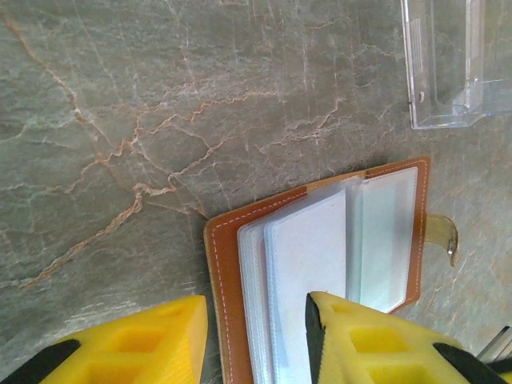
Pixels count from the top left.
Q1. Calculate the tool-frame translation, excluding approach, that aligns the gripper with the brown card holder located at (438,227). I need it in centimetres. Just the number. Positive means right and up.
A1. 12.7, -4.6

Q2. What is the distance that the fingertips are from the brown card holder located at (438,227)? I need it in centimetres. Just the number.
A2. 18.1

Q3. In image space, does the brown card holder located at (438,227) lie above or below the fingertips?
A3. above

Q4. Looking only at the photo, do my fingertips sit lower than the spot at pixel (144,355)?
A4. no

